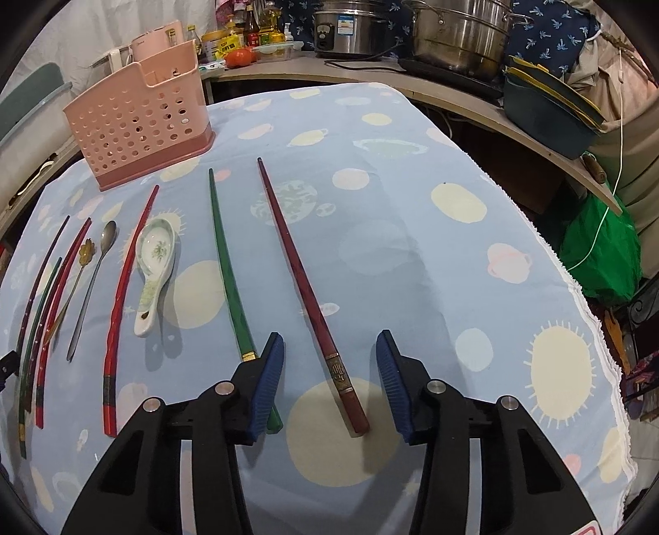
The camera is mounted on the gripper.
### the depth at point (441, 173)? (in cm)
20

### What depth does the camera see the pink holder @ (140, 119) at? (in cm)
18

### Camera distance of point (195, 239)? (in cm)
17

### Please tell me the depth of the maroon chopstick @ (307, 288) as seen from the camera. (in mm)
143

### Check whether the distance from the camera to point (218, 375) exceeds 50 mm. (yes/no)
yes

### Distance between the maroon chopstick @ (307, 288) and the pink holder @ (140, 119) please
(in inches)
11

